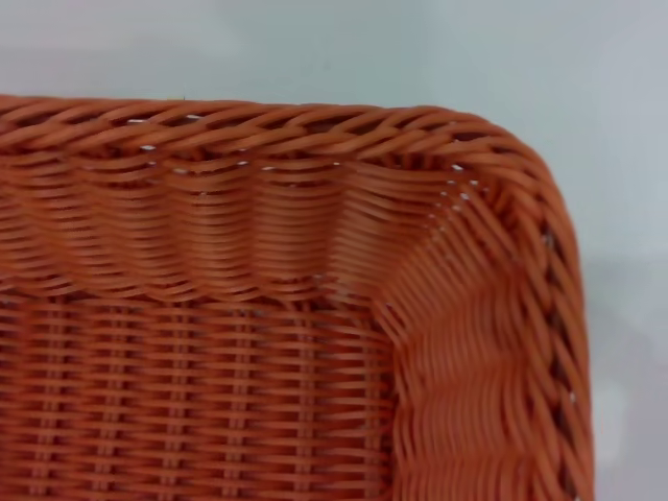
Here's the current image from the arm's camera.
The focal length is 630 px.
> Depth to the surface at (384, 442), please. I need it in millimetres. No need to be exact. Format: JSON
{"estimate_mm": 252}
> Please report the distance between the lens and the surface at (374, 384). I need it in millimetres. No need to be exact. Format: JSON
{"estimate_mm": 257}
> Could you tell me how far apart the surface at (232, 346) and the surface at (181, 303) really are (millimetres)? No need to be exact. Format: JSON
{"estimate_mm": 27}
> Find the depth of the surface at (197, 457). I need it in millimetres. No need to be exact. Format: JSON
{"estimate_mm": 246}
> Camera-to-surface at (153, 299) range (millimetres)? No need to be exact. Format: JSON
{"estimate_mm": 258}
